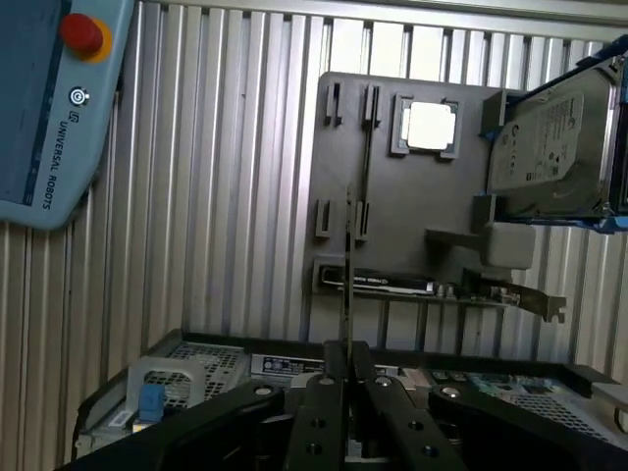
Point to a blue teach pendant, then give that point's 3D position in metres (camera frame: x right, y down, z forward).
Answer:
(44, 108), at (-0.238, -0.117, 0.338)

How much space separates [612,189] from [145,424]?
0.314 meters

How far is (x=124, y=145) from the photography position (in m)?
0.377

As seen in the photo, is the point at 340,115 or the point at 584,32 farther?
the point at 584,32

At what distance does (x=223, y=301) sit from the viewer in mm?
385

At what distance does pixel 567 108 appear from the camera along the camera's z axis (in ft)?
0.882

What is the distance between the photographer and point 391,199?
0.378 m

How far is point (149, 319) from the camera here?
38.3 centimetres

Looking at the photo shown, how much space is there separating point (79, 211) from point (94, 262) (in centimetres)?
5.2

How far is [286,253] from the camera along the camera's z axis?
1.261ft

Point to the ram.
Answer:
(346, 256)

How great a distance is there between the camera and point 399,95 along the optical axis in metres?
0.363

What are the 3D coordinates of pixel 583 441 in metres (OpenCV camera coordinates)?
(0.055, 0.041, 0.078)

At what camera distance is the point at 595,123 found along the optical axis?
243mm

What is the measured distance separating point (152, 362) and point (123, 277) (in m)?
0.161

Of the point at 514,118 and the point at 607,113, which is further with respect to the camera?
the point at 514,118

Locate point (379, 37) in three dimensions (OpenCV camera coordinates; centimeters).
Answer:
(6.5, -19.9, 37.7)

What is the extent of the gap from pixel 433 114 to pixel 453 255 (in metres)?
0.138
